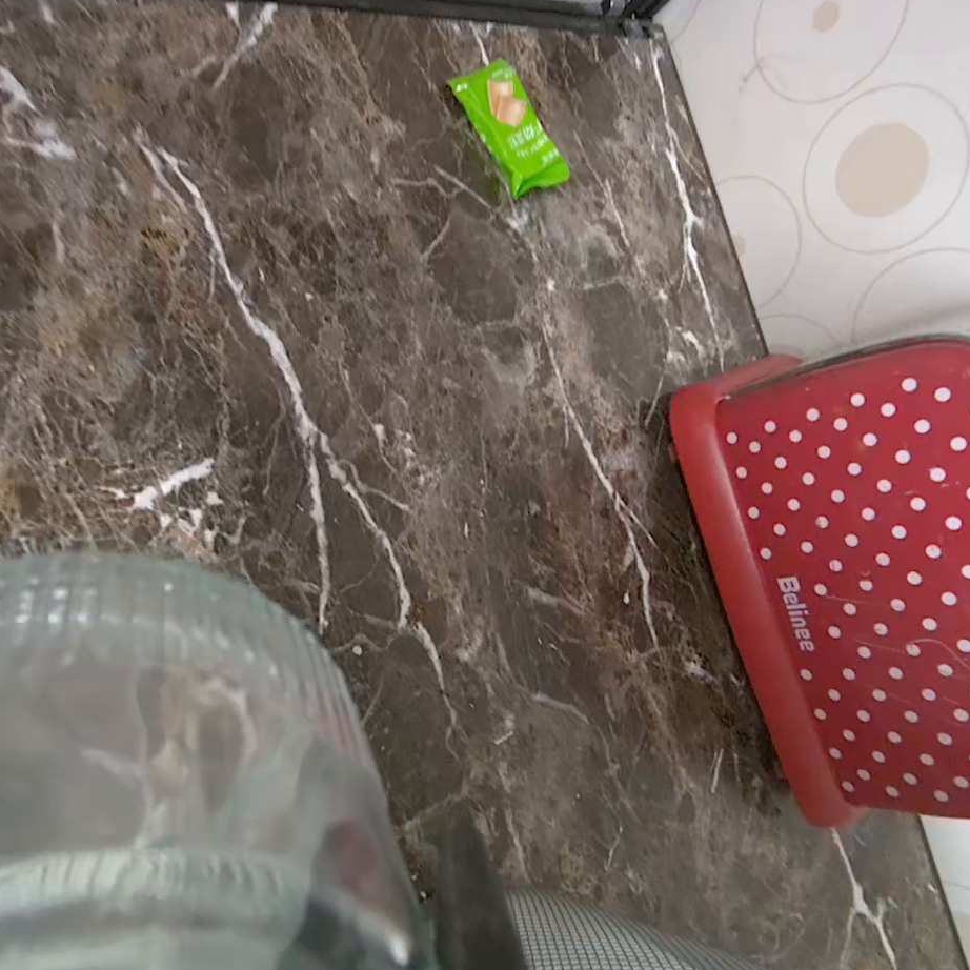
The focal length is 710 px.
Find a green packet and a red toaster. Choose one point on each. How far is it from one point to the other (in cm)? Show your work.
Green packet: pixel (489, 92), depth ≈ 43.9 cm
Red toaster: pixel (938, 547), depth ≈ 36.3 cm
Gap in the image plane ≈ 33.9 cm
Depth gap = 43.9 - 36.3 = 7.6 cm
Straight-line distance = √(gap in the image plane² + depth gap²) = √(33.9² + 7.6²) = 34.7 cm
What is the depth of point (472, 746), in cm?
36.0
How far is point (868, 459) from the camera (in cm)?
37.9
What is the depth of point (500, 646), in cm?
38.0
